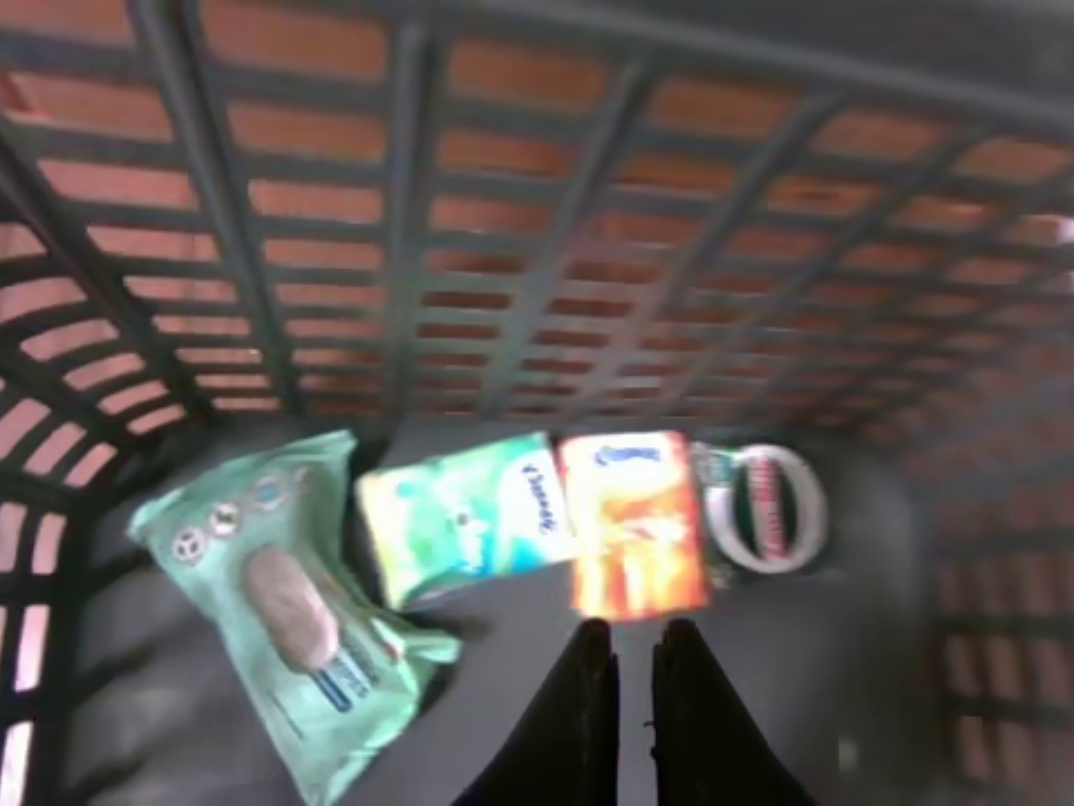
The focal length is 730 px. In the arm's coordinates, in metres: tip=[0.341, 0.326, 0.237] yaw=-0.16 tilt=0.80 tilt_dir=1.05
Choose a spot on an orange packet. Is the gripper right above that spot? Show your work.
Orange packet: at (636, 520)
Spot straight below the gripper: (439, 628)
Offset right in the image ≈ 0.069 m
Offset up in the image ≈ 0.042 m
Image right, in the arm's axes = (cos(yaw), sin(yaw)) = (cos(-0.16), sin(-0.16)) = (0.987, -0.159)
Image up, in the arm's axes = (-sin(yaw), cos(yaw)) = (0.159, 0.987)
Move = offset right × image right + offset up × image up = 0.069 × (0.987, -0.159) + 0.042 × (0.159, 0.987) = (0.075, 0.030) m
Target = tip + move = (0.341, 0.326) + (0.075, 0.030) = (0.416, 0.356) m
Distance to move = √(0.075² + 0.030²) = 0.081 m
Lined up (within 0.02 m)? 0.081 ≥ 0.02, so no
